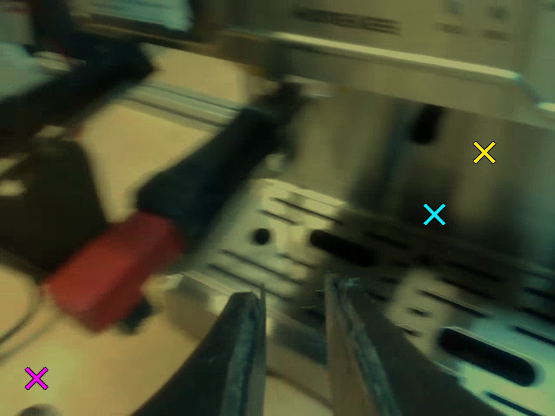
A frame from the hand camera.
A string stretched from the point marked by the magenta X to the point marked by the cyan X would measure 304 mm.
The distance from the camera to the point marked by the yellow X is 310 mm.
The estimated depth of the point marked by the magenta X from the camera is 385 mm.
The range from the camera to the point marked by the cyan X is 356 mm.
